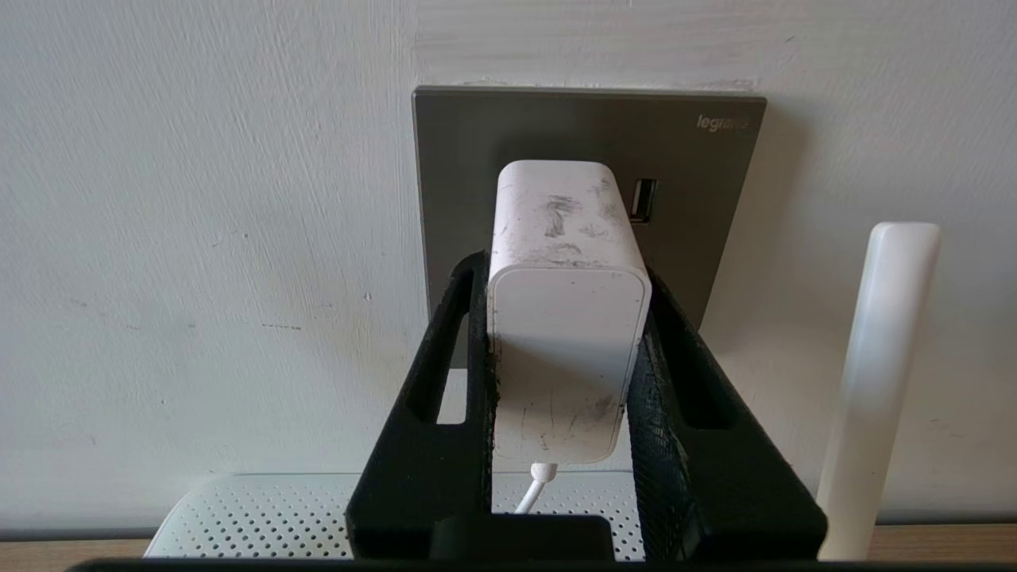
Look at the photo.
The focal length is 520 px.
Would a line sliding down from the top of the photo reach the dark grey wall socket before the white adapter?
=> yes
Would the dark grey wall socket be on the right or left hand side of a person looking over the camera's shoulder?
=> right
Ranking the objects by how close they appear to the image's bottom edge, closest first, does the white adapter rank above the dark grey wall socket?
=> yes
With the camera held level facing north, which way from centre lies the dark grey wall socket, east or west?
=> east
